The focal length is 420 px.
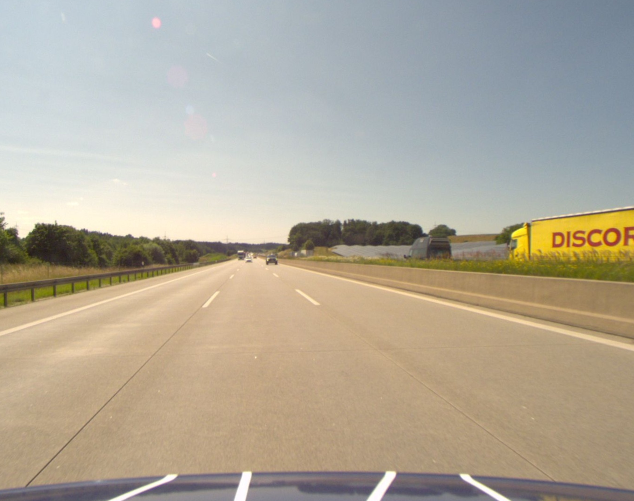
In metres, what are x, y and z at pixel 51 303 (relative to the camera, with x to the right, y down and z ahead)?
(-10.59, 2.08, 15.26)

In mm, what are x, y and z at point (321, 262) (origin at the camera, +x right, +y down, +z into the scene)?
(-1, 1160, 39074)

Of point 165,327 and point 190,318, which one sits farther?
point 190,318

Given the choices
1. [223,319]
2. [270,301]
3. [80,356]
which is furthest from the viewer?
[270,301]

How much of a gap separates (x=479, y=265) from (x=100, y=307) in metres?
12.8

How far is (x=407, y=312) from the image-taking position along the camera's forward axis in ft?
39.8

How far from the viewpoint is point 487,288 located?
40.4ft

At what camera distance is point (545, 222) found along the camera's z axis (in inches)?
1236

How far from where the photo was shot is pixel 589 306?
8.89m

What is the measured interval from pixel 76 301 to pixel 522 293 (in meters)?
15.2

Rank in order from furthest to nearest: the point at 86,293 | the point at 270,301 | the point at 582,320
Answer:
the point at 86,293 → the point at 270,301 → the point at 582,320

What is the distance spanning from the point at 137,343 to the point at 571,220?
2852cm

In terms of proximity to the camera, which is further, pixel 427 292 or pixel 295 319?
pixel 427 292

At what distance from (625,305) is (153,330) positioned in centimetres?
906

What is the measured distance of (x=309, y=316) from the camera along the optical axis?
11412 mm

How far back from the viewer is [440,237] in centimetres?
3020

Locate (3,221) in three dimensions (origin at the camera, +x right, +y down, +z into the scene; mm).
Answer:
(-26847, -2510, 32277)

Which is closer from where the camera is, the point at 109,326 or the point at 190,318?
the point at 109,326

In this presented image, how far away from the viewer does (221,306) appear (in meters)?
13.8

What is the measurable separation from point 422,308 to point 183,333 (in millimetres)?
7064

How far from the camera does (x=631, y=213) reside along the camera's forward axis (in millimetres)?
25186

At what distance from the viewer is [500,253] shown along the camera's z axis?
1465 centimetres

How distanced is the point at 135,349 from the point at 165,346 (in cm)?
55
